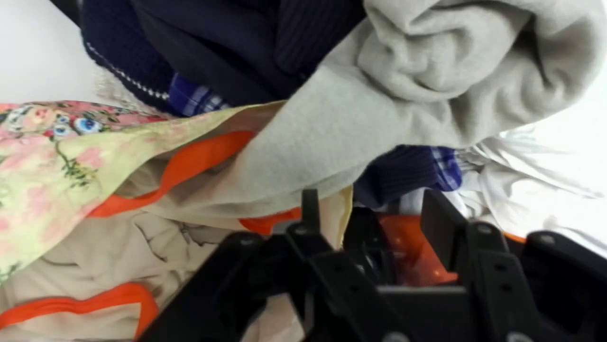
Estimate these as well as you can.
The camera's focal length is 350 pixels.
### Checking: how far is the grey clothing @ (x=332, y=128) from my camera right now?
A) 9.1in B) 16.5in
A

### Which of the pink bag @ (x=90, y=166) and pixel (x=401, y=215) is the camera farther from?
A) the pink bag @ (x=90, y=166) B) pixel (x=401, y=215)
B

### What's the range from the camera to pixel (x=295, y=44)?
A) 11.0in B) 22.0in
A

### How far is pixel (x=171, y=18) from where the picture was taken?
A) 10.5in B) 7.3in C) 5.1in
A

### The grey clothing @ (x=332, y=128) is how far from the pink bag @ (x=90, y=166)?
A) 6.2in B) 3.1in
A

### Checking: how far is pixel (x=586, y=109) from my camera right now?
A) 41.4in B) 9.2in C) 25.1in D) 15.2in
D

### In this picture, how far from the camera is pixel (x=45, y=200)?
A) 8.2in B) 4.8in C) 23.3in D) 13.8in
A

